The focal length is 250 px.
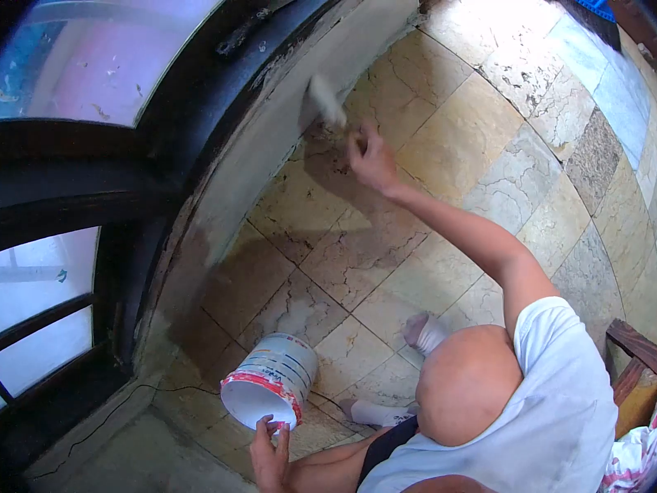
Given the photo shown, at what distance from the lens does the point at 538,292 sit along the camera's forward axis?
0.209m

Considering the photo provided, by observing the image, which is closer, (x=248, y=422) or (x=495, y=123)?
(x=495, y=123)

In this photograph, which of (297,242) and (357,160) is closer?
(357,160)

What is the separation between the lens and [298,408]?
0.403 metres

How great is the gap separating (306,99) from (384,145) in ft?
0.549

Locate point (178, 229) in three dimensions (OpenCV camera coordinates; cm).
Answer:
(-24.3, -2.8, 35.8)

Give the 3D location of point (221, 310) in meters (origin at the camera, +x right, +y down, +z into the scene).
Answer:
(-0.277, 0.164, 0.599)

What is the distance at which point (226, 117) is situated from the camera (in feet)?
0.937

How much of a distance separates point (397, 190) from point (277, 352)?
40.2 cm

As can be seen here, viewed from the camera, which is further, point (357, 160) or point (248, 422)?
point (248, 422)

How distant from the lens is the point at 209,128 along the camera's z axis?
28.3 cm

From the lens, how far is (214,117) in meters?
0.277

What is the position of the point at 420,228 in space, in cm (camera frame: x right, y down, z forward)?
(17.9, -3.4, 47.0)

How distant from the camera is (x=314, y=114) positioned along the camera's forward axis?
44.7 centimetres

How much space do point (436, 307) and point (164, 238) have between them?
1.740ft

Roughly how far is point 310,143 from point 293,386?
48.2cm

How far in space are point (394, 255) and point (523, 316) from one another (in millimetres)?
326

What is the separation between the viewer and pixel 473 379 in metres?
0.147

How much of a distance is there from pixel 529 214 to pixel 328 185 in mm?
439

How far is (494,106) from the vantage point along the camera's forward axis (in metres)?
0.384

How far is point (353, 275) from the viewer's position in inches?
20.43
